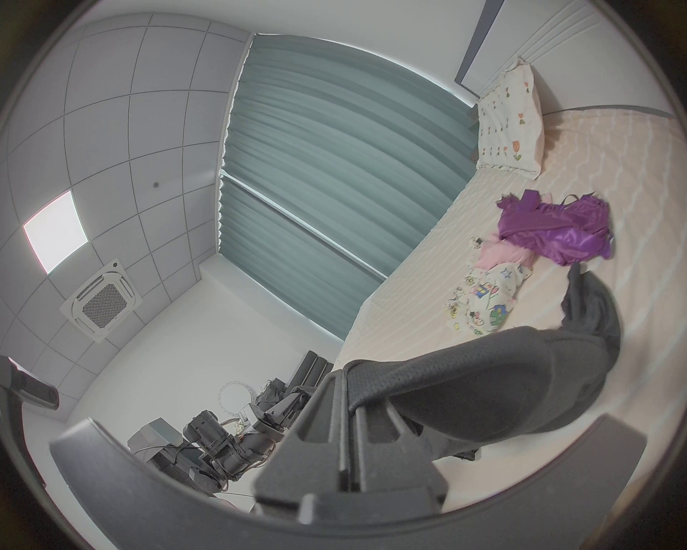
1. Which is the far one, the point at [374, 324] or the point at [396, 239]?
point at [396, 239]
2. Depth-wise, which is further back, the point at [470, 158] or the point at [471, 214]?
point at [470, 158]
3. How distant is the point at [331, 237] from the point at [471, 214] (feet)? Number only.
5
4. the depth at the point at [234, 297] (feet)? Number only.
9
5. The point at [331, 237] is how far from the camera (feet)? Number only.
7
